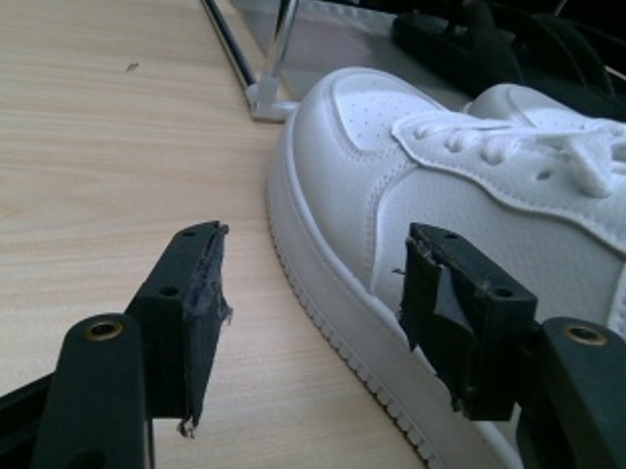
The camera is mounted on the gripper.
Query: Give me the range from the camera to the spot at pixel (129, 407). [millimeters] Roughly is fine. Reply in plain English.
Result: The spot at pixel (129, 407) has a depth from the camera of 51 millimetres.
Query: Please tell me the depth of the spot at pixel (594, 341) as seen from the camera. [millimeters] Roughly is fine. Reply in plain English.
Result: The z-distance from the camera to the spot at pixel (594, 341) is 68 millimetres.
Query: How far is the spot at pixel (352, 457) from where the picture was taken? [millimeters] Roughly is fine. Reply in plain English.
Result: From where the picture was taken, the spot at pixel (352, 457) is about 138 millimetres away.
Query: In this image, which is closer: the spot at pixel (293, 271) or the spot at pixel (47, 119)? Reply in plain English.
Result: Looking at the spot at pixel (293, 271) and the spot at pixel (47, 119), the camera sits closer to the spot at pixel (293, 271).
